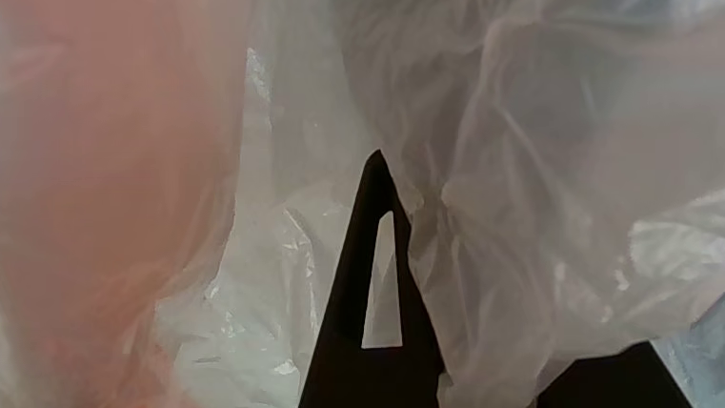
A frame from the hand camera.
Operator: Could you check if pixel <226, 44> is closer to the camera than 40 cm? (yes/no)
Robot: yes
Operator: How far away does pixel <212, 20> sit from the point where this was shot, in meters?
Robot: I'd say 0.262 m.
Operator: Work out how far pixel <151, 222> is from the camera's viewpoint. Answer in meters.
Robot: 0.330 m or so.
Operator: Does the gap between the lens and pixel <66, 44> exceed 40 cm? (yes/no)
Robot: no
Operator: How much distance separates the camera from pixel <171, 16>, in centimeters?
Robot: I'd say 27.0 cm.
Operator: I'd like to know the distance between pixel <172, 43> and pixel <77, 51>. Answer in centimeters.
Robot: Straight line: 4.6 cm.
